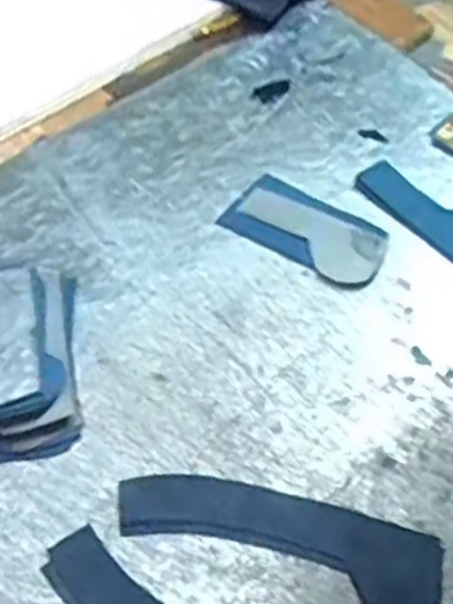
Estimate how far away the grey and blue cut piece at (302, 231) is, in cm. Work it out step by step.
Edge pixels: (237, 198), (377, 271)
True size ≈ 12.9 cm
Size in pixels = sqrt((377 - 237)^2 + (271 - 198)^2) = 158 px
Focal length ≈ 870 px
Distance from the camera = focal length * true size / size in pixels = 870 * 12.9 / 158 = 71.0 cm
